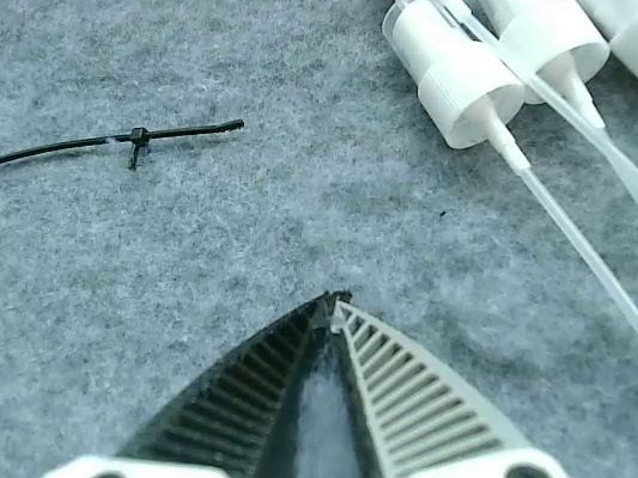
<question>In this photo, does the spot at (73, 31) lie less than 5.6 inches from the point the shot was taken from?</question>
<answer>No.</answer>
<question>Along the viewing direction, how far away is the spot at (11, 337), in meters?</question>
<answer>0.169 meters.</answer>
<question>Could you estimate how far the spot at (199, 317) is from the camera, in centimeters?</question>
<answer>15.5 centimeters.</answer>
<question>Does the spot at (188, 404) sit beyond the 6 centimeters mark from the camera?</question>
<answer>Yes.</answer>
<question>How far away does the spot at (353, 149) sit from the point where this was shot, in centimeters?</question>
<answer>15.7 centimeters.</answer>
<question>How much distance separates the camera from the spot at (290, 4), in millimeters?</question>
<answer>178 millimeters.</answer>
